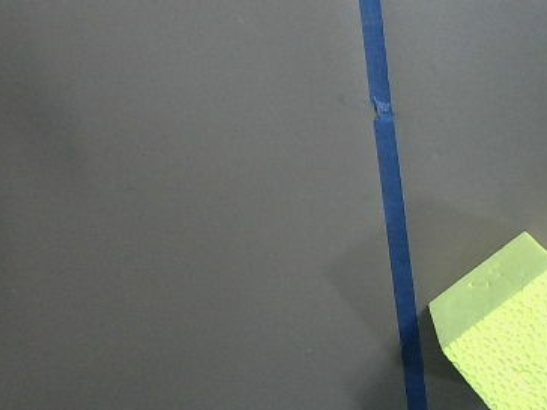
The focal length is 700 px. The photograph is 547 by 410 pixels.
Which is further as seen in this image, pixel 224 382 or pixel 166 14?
pixel 224 382

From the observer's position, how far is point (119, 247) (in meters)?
0.35

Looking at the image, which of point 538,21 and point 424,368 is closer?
point 538,21

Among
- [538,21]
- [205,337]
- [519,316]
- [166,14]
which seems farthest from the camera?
[205,337]

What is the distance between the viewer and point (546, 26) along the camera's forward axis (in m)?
0.31

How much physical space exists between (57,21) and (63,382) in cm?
17.9

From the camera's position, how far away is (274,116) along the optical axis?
0.33m

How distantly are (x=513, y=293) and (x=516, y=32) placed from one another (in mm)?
123

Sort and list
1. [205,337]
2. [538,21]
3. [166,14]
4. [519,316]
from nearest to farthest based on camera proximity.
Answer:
[519,316]
[538,21]
[166,14]
[205,337]

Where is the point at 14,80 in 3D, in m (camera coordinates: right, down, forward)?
(-0.124, -0.060, 0.346)

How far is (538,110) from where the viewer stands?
0.32 metres

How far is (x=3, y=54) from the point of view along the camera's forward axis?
1.131ft

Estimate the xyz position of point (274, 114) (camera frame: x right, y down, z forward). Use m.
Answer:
(0.000, -0.043, 0.334)

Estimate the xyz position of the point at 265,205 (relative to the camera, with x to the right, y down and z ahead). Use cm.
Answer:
(-0.4, 0.0, 34.2)

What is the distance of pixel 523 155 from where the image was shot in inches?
12.72

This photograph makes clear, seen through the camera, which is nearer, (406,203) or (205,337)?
(406,203)

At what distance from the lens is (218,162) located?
1.119ft

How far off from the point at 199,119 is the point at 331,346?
0.422 feet

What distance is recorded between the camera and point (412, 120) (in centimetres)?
32.7

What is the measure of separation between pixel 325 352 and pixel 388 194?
0.09 m

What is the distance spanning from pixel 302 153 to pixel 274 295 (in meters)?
0.07

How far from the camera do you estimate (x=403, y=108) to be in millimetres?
327

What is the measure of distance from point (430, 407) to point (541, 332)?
9.3 centimetres
